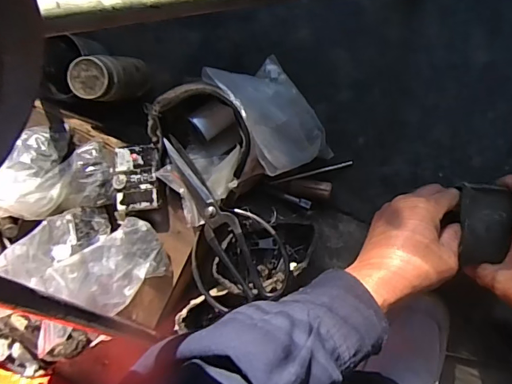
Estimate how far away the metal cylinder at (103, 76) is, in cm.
50.9
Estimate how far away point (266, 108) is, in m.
0.455
